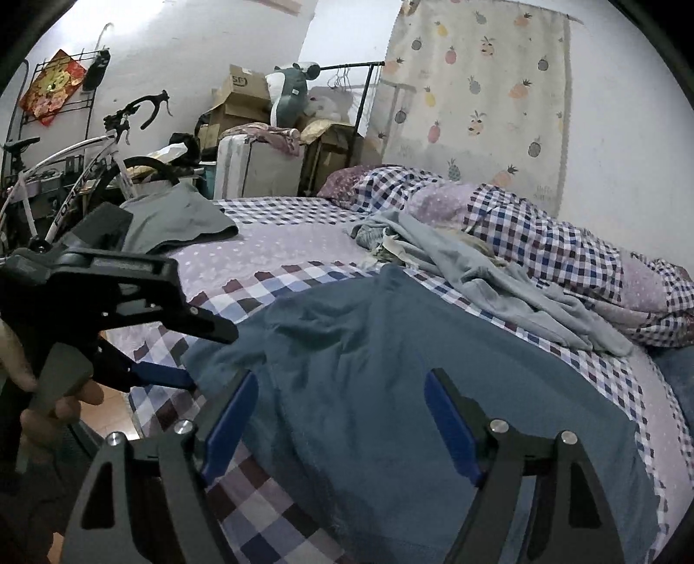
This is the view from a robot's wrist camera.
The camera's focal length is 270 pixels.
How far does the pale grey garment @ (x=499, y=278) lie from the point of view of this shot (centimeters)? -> Approximately 48.0 centimeters.
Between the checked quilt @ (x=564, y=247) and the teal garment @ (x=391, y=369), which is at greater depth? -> The checked quilt.
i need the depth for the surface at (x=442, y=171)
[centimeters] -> Approximately 128.5 centimeters.
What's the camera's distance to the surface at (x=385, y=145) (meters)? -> Approximately 1.440 meters.
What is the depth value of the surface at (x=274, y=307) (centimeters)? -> Approximately 24.8 centimeters.
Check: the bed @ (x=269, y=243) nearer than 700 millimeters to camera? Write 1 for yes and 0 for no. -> 1
